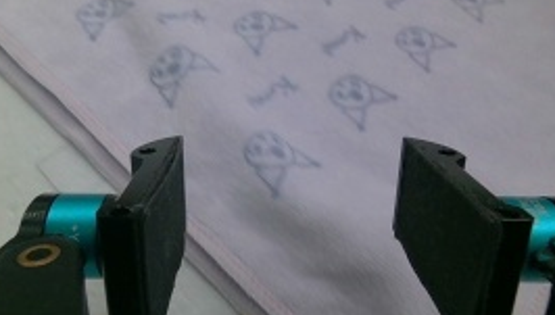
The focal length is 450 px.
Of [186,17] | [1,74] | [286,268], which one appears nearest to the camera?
[286,268]

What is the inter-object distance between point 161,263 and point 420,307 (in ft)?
0.348

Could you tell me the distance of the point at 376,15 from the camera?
23.8 centimetres

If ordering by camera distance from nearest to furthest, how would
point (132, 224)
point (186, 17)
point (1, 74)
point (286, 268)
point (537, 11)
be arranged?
1. point (132, 224)
2. point (286, 268)
3. point (1, 74)
4. point (186, 17)
5. point (537, 11)

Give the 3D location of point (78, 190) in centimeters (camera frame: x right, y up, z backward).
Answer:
(-7.5, -1.3, -16.6)

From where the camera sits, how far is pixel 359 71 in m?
0.212

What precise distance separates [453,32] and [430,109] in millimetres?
59

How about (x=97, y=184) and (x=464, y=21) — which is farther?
(x=464, y=21)

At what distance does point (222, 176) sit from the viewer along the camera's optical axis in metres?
0.176

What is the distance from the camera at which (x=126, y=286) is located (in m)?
0.072

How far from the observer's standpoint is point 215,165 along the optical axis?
0.584 ft

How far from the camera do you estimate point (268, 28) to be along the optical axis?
0.223 m

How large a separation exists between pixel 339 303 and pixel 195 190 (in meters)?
0.066

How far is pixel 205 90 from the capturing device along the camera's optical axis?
197mm

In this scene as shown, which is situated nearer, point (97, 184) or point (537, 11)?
point (97, 184)

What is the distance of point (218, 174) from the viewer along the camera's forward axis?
6.94 inches

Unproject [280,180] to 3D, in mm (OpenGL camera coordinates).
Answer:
(1, -9, -177)

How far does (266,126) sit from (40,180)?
91mm

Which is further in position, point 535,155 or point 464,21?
point 464,21

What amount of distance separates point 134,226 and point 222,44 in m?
0.157

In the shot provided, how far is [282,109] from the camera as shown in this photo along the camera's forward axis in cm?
19.4

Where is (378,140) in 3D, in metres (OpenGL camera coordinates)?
(0.042, 0.007, -0.191)
